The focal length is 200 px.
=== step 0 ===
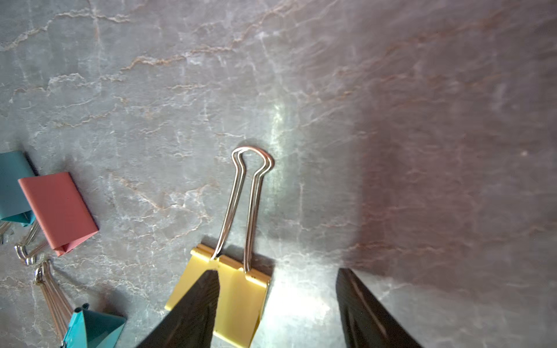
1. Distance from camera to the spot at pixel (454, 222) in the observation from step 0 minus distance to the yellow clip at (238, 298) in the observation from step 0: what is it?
-2.1 cm
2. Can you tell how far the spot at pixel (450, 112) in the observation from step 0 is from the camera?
8.6 cm
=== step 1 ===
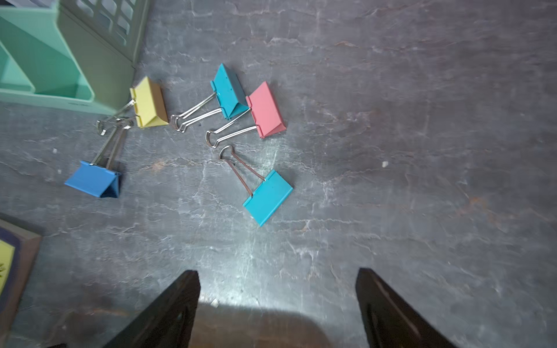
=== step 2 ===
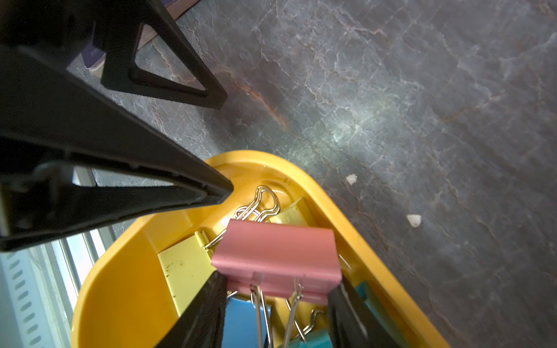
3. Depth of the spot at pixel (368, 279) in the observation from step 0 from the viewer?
10.2 cm
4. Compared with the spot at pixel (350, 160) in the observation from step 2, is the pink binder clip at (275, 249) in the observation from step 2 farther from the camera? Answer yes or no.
no
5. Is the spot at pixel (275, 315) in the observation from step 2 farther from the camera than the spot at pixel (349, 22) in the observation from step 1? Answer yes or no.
no
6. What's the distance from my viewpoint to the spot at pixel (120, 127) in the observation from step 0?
13.7 cm
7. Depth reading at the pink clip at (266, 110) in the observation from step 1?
22.6 cm
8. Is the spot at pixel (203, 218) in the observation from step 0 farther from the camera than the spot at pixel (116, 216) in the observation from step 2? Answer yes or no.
yes
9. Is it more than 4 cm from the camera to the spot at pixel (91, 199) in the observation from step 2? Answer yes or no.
yes
